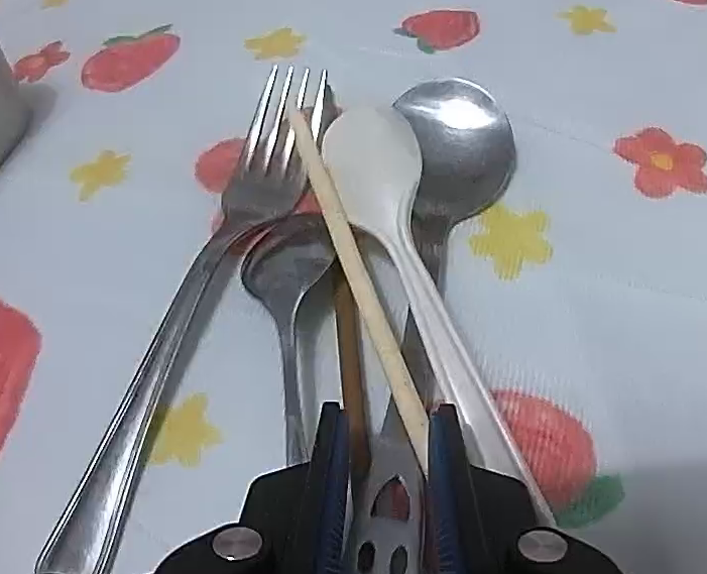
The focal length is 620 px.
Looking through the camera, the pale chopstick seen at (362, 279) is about 153 millimeters away.
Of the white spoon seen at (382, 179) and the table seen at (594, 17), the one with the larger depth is the table.
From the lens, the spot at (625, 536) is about 122 millimeters away.
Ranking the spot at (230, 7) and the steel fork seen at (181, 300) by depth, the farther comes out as the spot at (230, 7).
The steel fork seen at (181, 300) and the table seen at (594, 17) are 209 millimeters apart.
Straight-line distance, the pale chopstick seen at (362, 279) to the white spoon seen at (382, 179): 32 millimeters.
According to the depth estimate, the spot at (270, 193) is 194 millimeters from the camera.
